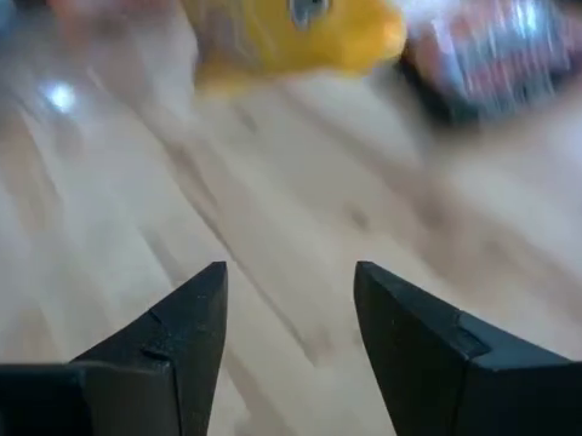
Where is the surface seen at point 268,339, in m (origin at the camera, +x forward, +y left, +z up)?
(0.236, 0.014, -0.073)

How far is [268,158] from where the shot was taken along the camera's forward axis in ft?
1.037

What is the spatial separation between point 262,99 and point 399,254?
190 millimetres

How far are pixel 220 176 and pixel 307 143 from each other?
0.244 ft

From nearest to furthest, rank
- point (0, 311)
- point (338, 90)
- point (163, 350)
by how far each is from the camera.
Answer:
point (163, 350) < point (0, 311) < point (338, 90)

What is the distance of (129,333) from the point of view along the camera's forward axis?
0.064 meters

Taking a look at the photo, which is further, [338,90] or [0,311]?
[338,90]

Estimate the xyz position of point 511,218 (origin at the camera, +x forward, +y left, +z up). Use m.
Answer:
(0.256, -0.137, 0.000)

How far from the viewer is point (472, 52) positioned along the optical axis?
292 millimetres

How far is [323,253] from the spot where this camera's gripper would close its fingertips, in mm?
154

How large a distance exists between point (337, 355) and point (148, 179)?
208 millimetres

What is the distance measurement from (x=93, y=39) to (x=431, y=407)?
1.804 ft

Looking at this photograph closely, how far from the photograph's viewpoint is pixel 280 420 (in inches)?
8.32

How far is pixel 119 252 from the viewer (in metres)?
0.288

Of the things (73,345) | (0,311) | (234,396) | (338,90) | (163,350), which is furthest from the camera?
(338,90)

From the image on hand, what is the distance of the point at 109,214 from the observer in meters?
0.310

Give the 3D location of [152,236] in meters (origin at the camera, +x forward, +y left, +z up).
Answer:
(0.291, 0.105, -0.014)

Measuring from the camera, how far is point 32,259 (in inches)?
11.71

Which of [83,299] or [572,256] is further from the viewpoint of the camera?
[83,299]

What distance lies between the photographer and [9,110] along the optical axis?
41.7 centimetres

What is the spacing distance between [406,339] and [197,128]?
307 mm

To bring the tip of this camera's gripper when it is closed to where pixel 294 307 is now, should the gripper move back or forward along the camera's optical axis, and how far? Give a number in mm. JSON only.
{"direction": "forward", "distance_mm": 135}

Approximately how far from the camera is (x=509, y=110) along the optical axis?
28.6cm

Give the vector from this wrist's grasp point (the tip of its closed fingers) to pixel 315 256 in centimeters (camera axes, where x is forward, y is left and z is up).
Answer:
(15.3, -1.3, -0.7)

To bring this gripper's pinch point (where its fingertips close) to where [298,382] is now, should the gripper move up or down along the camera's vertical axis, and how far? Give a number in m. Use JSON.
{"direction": "down", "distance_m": 0.073}

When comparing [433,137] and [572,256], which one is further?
[433,137]

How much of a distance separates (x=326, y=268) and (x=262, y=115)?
157 mm
